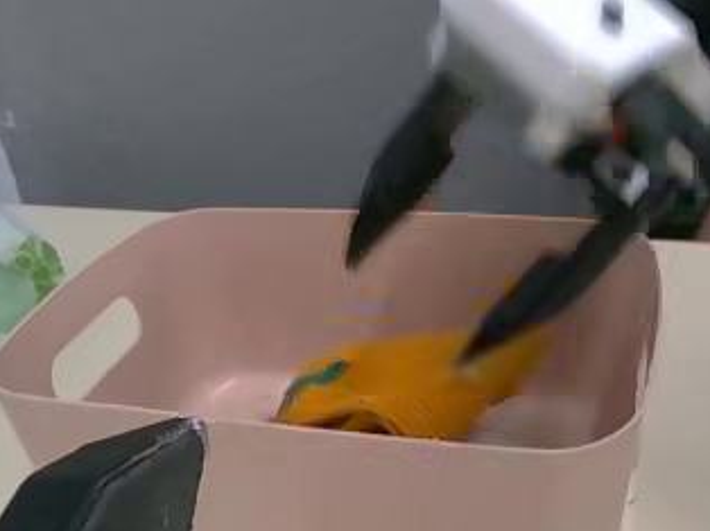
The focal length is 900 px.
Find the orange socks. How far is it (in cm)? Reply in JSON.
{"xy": [399, 385], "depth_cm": 35.8}
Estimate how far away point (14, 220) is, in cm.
52.5
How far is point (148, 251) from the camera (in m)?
0.422
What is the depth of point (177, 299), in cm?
43.6
